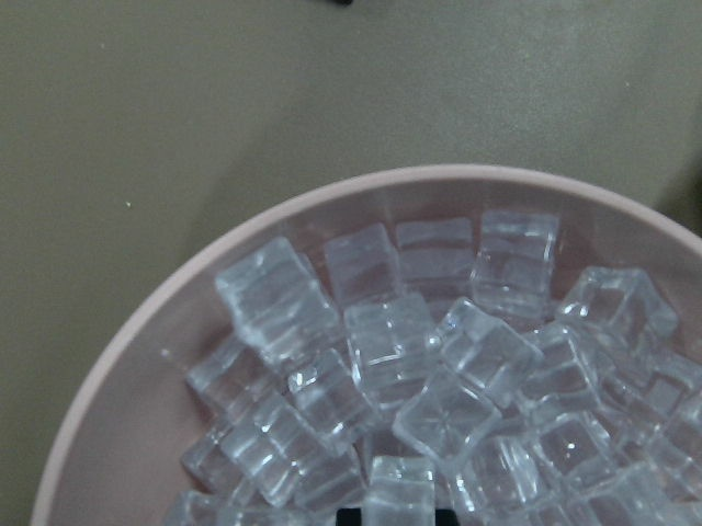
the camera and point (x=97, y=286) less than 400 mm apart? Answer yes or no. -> yes
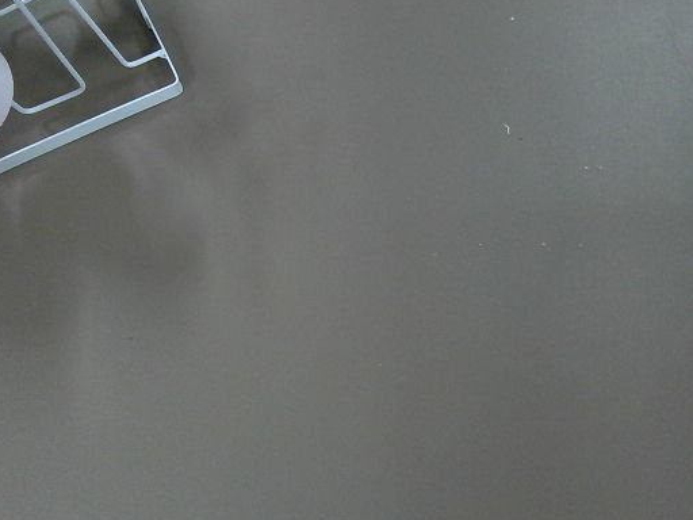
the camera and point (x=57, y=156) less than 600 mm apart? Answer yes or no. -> yes
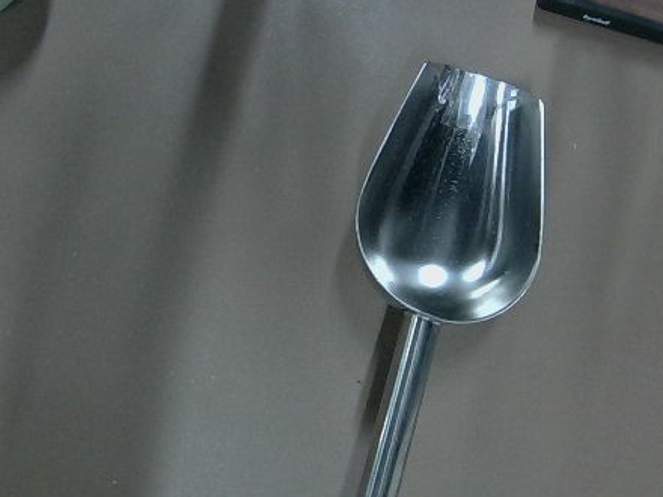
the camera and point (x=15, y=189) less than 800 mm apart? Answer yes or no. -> yes
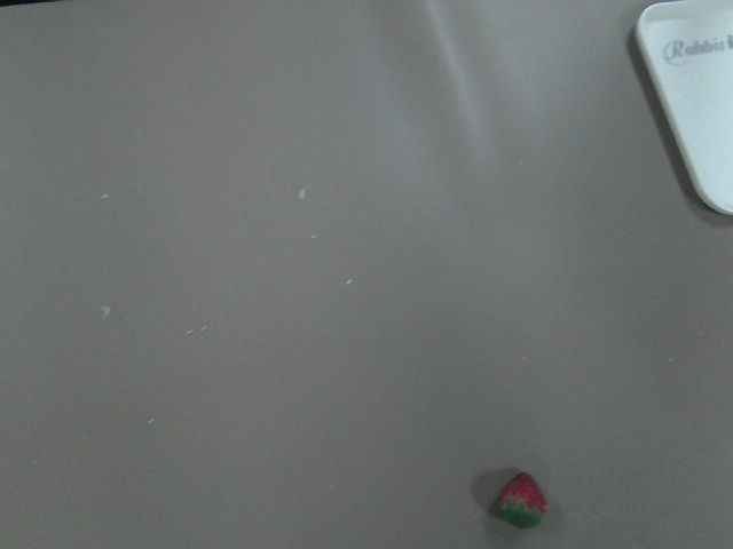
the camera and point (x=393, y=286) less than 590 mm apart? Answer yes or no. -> yes
